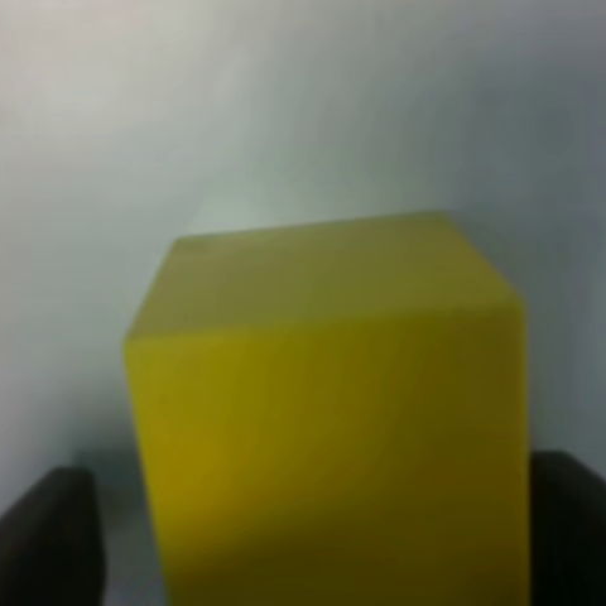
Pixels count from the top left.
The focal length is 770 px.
Q: The yellow cube at (326, 373) is the target. How far do I shift sideways and vertically to align, in mm? Answer in a sentence.
A: The planar move that aligns the end effector with the yellow cube at (326, 373) is 2 mm right and 35 mm up.
Q: Give me the range from the camera to the yellow cube at (326, 373). (Unit: mm) Answer in a sentence.
A: Seen from the camera, the yellow cube at (326, 373) lies at a depth of 84 mm.
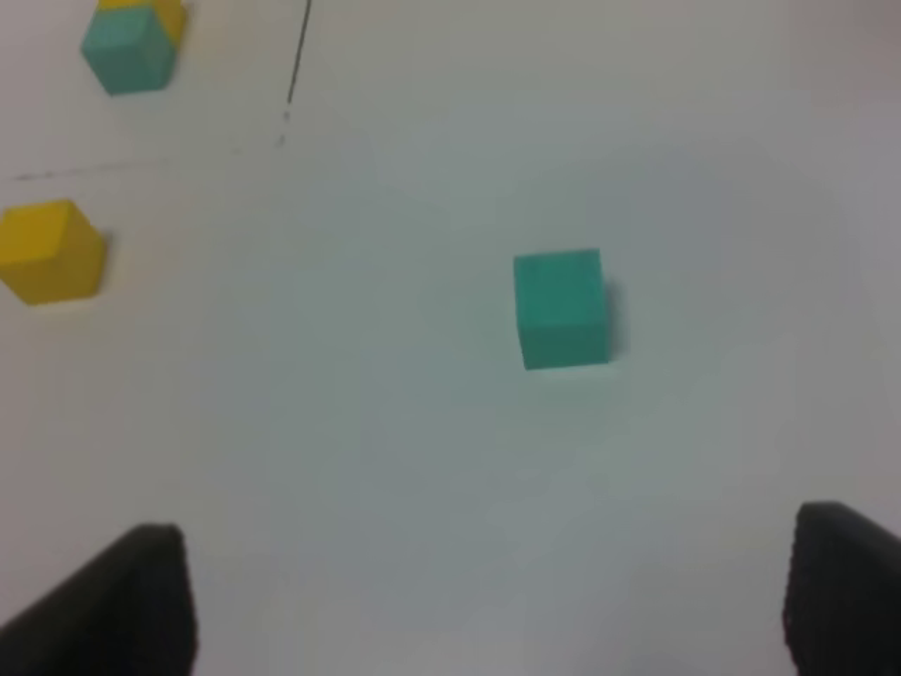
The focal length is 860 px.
Q: Give me the range from the camera to the yellow cube at (51, 249). (Unit: mm) Answer in a sentence.
A: Seen from the camera, the yellow cube at (51, 249) lies at a depth of 447 mm.
